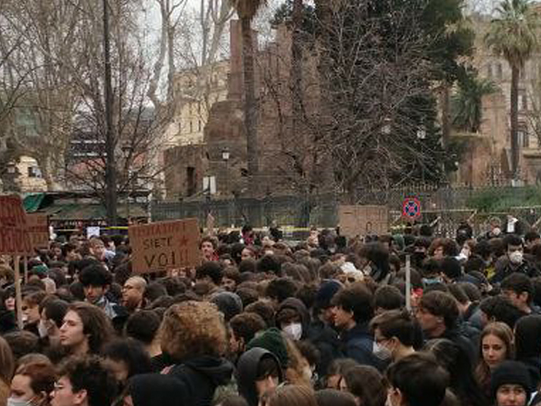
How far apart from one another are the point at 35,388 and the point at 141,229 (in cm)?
749

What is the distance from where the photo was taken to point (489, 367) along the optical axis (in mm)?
7595

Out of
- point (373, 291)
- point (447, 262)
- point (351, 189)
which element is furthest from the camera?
point (351, 189)

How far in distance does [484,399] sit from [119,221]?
105 ft

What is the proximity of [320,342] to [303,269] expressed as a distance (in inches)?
157

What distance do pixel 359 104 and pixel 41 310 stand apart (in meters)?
36.1

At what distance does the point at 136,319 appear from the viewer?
8150 mm

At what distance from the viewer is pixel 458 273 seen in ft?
41.7

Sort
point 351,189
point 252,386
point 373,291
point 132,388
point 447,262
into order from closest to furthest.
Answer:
1. point 132,388
2. point 252,386
3. point 373,291
4. point 447,262
5. point 351,189

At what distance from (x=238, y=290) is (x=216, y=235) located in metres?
10.5

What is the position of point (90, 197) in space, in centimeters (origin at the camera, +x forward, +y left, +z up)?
(4393, 519, 15)

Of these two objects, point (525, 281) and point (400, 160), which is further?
point (400, 160)

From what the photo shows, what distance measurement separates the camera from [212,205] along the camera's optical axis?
39872mm

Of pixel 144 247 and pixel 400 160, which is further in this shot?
pixel 400 160

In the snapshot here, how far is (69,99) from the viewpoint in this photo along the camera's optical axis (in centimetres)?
4562

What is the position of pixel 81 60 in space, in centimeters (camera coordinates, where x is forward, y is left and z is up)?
(4318, 538, 404)

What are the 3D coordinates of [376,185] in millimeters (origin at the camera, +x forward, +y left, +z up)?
(46273, -3244, 526)

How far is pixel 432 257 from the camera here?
14180mm

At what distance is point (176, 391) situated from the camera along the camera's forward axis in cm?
567

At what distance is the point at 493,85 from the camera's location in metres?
67.6

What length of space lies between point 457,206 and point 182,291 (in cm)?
3101

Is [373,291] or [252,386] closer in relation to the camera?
[252,386]

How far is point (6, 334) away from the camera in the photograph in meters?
9.15
